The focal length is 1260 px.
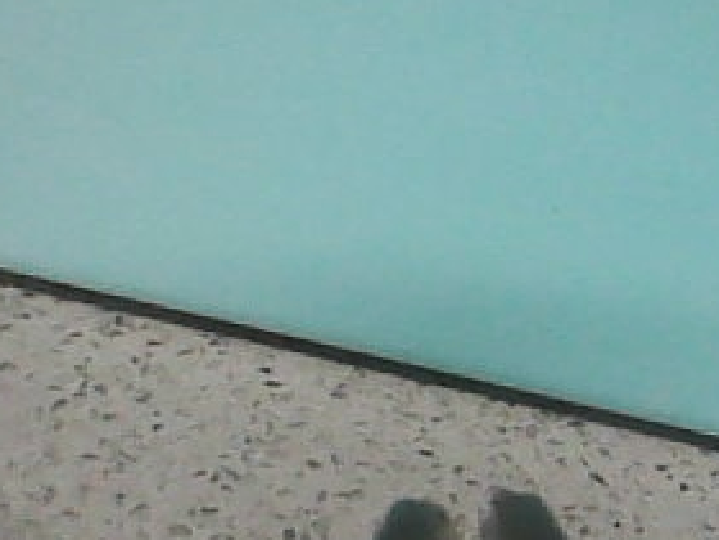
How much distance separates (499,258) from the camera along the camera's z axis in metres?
0.19

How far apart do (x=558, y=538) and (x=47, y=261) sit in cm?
12.7

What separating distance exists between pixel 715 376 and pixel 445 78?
0.07 metres

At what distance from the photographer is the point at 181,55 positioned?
0.581 ft

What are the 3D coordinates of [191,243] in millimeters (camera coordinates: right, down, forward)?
(-26, -4, 197)

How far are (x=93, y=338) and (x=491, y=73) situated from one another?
0.258 ft

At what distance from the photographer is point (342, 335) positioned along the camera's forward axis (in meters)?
0.20

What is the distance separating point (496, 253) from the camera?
7.35 inches

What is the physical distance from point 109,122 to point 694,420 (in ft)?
0.33

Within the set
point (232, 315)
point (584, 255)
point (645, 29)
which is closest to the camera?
point (645, 29)

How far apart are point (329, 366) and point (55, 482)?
0.160 ft

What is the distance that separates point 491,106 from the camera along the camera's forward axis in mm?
172

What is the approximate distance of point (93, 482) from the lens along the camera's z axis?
18.1 centimetres

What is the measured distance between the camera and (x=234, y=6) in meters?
0.17

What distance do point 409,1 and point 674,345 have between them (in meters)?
0.07

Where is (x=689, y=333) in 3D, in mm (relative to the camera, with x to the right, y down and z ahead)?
(50, 10, 189)

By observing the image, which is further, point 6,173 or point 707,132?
point 6,173

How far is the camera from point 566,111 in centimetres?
17.0

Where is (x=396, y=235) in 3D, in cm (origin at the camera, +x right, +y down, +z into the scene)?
(0.6, -0.5, 18.8)

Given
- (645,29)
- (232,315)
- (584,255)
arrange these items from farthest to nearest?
(232,315) > (584,255) > (645,29)

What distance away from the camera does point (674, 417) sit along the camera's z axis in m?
0.20

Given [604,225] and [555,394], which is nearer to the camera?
[604,225]

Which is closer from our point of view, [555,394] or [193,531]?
[193,531]
